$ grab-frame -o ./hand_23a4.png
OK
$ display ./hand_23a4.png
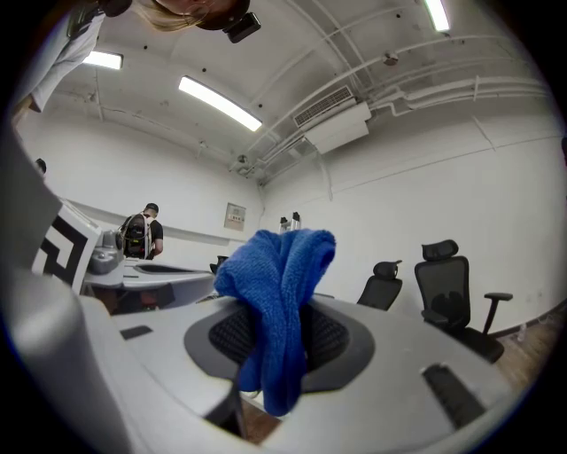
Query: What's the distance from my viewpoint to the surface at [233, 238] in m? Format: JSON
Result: {"result_m": 2.77}
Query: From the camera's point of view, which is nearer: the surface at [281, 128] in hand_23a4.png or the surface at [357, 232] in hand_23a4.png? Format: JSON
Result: {"result": "surface at [357, 232] in hand_23a4.png"}
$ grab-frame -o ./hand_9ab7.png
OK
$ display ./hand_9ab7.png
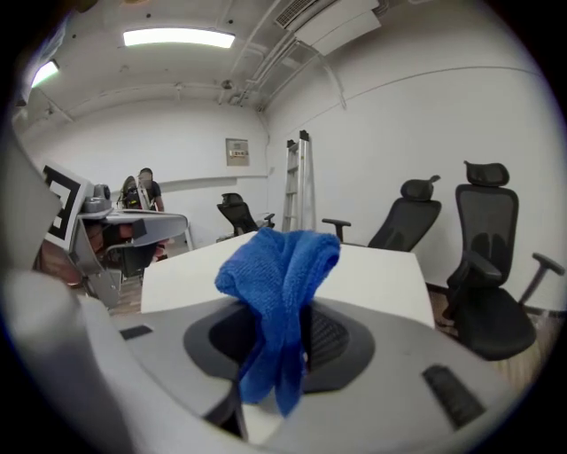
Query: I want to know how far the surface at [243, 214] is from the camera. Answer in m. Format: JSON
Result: {"result_m": 1.66}
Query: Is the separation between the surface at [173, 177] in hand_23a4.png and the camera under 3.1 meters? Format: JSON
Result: {"result": true}
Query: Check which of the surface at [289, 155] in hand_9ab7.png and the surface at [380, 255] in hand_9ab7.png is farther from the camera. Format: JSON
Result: {"result": "surface at [289, 155] in hand_9ab7.png"}
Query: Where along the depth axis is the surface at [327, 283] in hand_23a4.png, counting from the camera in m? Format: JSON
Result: {"result_m": 1.81}
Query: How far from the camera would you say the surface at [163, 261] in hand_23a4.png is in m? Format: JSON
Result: {"result_m": 1.77}
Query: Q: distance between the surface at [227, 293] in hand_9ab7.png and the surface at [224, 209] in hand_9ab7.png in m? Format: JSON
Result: {"result_m": 1.80}
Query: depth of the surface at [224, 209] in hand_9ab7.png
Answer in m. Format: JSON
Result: {"result_m": 1.69}
